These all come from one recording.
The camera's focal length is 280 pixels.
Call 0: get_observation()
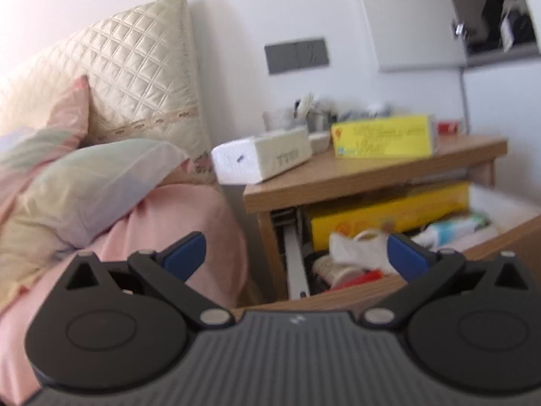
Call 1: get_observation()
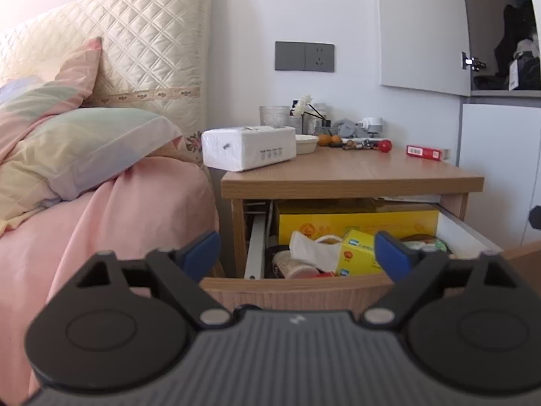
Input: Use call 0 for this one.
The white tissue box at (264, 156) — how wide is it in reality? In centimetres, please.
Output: 5.5
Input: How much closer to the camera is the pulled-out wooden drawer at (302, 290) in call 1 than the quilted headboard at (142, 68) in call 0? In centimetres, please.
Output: 37.0
